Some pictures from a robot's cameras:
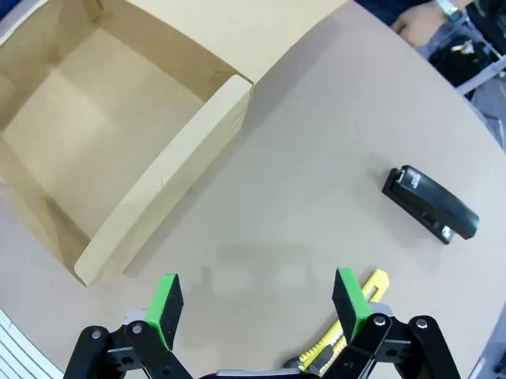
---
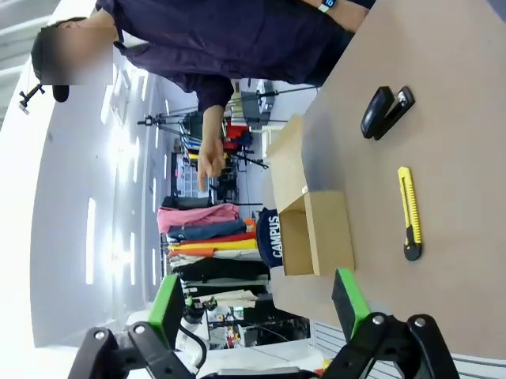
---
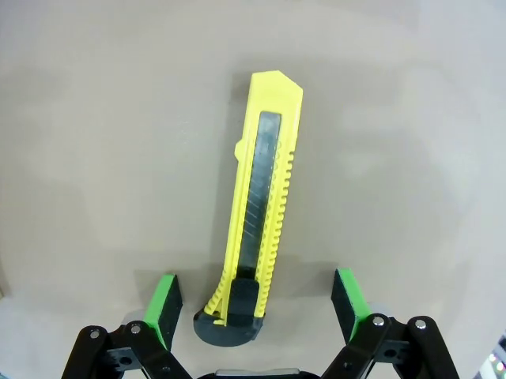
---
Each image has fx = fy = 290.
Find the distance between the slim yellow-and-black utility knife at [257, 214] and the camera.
12.8 cm.
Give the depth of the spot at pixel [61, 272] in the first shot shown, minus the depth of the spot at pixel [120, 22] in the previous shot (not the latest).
-36.3 cm.
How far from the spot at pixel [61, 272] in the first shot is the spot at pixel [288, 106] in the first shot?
28.7 cm.
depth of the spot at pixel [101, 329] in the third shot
9.4 cm.
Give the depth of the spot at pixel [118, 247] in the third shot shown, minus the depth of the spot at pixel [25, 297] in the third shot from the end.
-7.9 cm.
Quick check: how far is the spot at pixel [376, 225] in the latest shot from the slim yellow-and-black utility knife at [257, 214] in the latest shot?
6.4 cm.
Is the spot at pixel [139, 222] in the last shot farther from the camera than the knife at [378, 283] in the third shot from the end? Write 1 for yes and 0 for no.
0
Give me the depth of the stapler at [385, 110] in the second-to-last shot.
39.2 cm.
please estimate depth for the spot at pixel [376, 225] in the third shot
14.0 cm.
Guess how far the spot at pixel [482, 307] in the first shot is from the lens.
29.5 cm.
